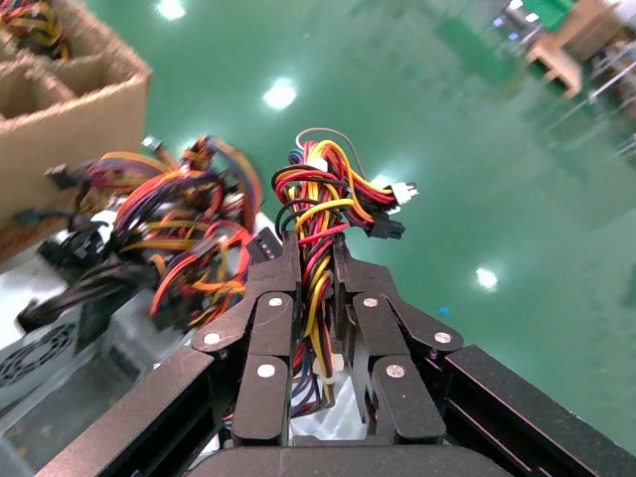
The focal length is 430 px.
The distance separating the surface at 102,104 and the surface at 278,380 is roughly 0.48 meters.
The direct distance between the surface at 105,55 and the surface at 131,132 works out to 0.10 meters.
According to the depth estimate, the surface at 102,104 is 0.46 meters from the camera.
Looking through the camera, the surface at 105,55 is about 0.51 meters away.
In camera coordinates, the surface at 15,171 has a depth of 0.41 meters.
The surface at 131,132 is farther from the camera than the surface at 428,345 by 0.44 meters.
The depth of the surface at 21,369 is 0.36 meters.
